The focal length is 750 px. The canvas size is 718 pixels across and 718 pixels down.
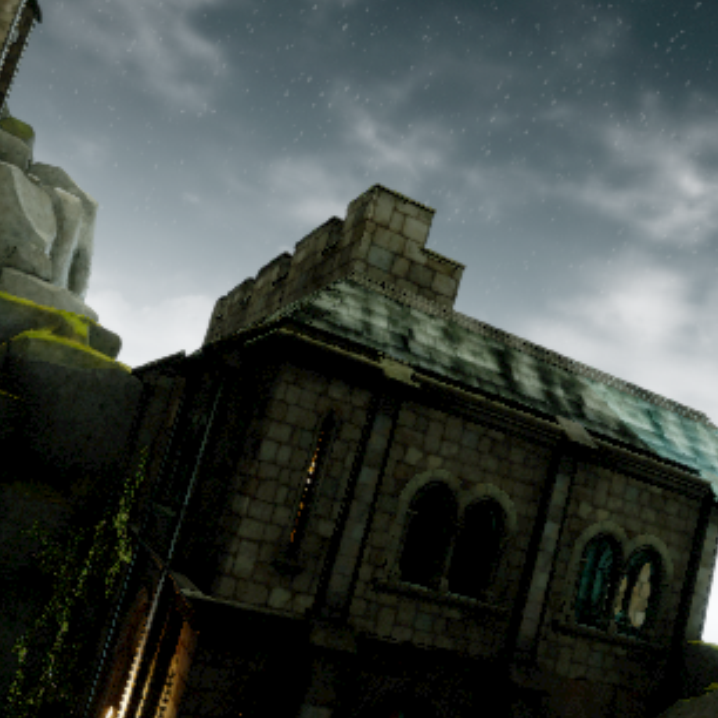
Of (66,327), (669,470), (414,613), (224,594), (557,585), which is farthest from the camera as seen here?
(66,327)

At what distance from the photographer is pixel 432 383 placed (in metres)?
12.6

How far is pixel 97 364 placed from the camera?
23.5 metres

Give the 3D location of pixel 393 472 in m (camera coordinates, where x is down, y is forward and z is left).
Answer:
(1.95, 12.47, -0.59)

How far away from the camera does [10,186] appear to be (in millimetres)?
31007

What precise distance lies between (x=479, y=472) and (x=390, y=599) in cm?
270

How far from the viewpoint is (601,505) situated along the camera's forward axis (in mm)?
14075

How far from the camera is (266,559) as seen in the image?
38.2 ft

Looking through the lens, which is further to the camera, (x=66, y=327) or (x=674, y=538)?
(x=66, y=327)

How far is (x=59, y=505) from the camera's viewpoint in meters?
21.4

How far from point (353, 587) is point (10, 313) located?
17.7 meters

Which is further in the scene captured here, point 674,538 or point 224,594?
point 674,538

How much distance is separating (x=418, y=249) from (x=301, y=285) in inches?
140

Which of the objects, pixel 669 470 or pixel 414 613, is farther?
pixel 669 470

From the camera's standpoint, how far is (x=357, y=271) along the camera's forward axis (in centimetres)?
1413

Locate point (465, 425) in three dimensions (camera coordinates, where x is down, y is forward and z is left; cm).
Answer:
(122, 1308, -190)

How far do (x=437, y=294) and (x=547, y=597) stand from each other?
6081 mm

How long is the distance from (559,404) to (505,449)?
179 centimetres

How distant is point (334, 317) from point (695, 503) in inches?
332

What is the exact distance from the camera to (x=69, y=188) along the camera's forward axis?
41143mm

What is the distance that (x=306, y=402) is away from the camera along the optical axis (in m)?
12.1

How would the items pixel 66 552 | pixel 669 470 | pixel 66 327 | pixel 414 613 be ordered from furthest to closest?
pixel 66 327, pixel 66 552, pixel 669 470, pixel 414 613

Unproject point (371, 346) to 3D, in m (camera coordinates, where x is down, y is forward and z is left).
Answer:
(-0.17, 12.67, -0.24)
